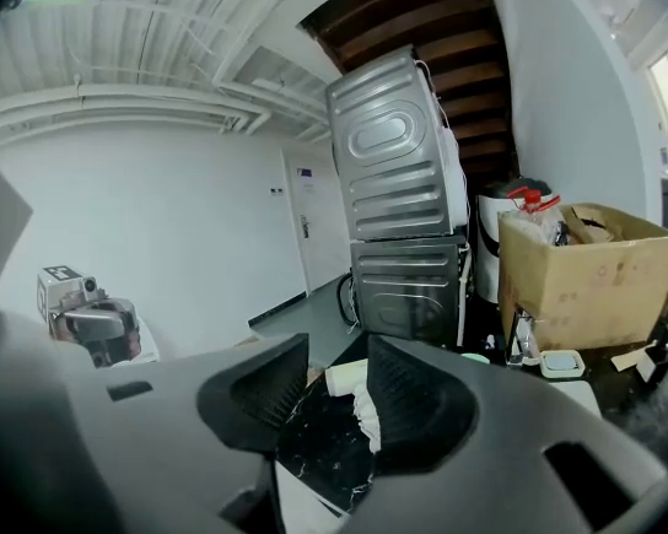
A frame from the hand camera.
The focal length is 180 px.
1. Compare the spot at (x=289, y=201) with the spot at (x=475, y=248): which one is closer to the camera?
spot at (x=475, y=248)
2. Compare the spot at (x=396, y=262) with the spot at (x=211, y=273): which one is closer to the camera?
spot at (x=396, y=262)
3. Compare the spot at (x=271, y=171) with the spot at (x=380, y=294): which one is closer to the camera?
spot at (x=380, y=294)
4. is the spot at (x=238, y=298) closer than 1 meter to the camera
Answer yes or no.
No.
